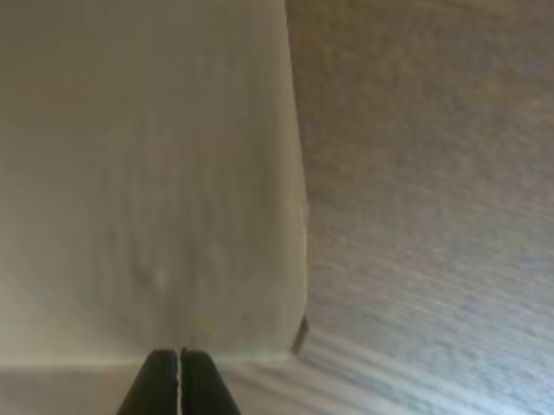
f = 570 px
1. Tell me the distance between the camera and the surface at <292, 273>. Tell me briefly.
It's 23.4 cm away.
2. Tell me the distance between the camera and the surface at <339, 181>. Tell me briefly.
It's 22.5 cm away.
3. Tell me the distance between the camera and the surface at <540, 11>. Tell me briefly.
It's 20.7 cm away.
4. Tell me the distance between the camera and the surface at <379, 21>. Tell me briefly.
It's 21.1 cm away.
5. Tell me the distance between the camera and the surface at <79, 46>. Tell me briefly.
It's 21.7 cm away.
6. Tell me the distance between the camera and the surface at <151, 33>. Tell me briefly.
It's 21.4 cm away.
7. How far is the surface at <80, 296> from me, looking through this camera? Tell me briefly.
Close to 24.3 cm.
